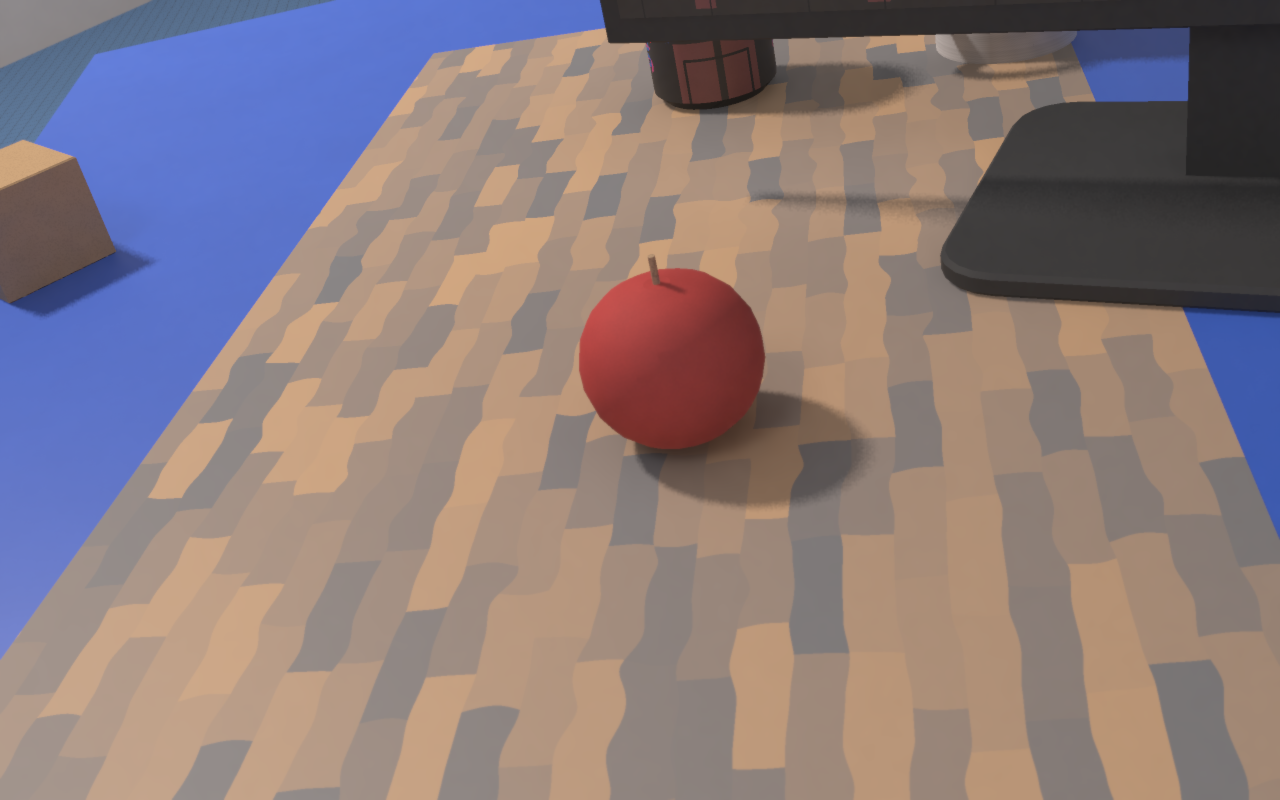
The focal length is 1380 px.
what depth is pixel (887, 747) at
Its depth is about 35.0cm.
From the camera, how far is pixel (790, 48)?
The depth is 80.8cm.
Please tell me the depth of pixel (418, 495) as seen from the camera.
48.6cm, roughly.
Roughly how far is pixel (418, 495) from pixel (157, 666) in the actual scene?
Straight line: 10.3cm.
